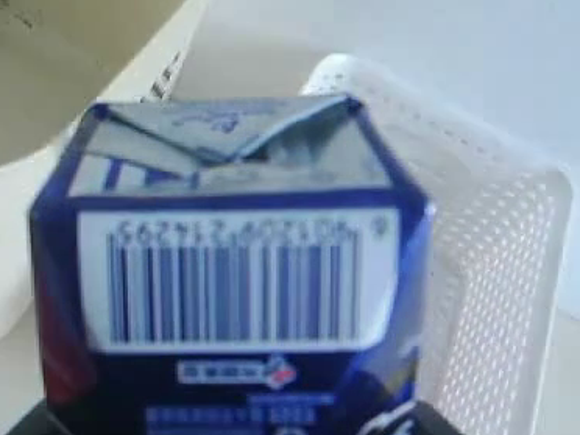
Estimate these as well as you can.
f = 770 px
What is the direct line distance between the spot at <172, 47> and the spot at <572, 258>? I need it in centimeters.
around 25.2cm

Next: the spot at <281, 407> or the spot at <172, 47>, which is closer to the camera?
the spot at <281, 407>

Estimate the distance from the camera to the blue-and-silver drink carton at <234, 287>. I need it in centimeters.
around 7.9cm

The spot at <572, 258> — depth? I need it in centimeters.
around 44.1cm

